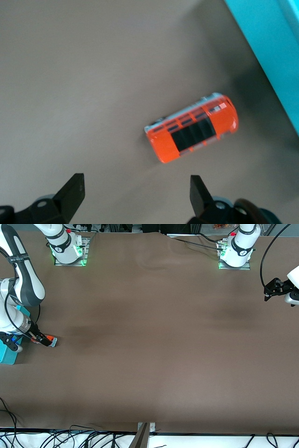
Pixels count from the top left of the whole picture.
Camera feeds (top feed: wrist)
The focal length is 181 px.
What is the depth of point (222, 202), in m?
0.106
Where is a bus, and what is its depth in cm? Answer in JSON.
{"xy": [192, 128], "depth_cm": 21.8}
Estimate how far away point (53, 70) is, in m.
0.261
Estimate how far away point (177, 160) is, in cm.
28.1
